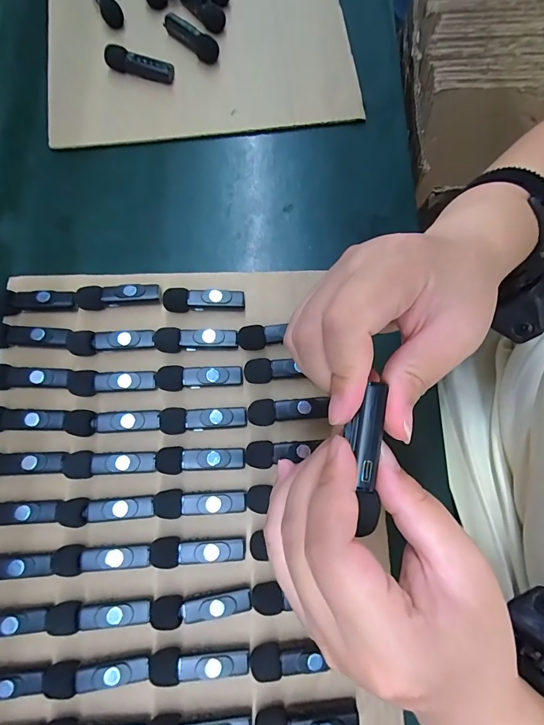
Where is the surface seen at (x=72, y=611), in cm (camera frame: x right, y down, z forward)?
(-13.3, 16.6, 25.5)

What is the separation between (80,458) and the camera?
0.279 meters

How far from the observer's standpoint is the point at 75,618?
25.1cm

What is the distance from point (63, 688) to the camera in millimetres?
241

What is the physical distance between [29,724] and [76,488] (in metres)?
0.144

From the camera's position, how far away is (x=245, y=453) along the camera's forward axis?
0.930 ft

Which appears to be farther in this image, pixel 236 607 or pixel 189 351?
pixel 189 351

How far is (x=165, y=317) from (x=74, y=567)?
0.619 ft

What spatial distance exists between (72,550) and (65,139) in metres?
0.350

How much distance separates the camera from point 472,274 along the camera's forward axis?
162mm

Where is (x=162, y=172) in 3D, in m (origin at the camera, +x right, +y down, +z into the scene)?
(-0.099, -0.172, 0.346)

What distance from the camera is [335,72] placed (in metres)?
0.374

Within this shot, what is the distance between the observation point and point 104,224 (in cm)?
33.7

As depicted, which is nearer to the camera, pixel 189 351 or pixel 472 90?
pixel 189 351

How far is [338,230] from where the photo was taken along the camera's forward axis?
1.125ft

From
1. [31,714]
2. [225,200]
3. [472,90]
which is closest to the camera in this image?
[31,714]

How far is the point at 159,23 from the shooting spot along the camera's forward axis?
0.388 m

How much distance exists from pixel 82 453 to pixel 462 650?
0.838 feet

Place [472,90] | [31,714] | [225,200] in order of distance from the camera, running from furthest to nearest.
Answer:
[472,90] > [225,200] > [31,714]

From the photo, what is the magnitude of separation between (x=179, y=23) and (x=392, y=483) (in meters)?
0.455

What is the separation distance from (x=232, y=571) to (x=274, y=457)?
0.279ft

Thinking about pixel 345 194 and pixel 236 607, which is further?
pixel 345 194

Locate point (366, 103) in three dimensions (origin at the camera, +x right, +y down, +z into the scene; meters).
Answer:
(0.092, -0.252, 0.371)
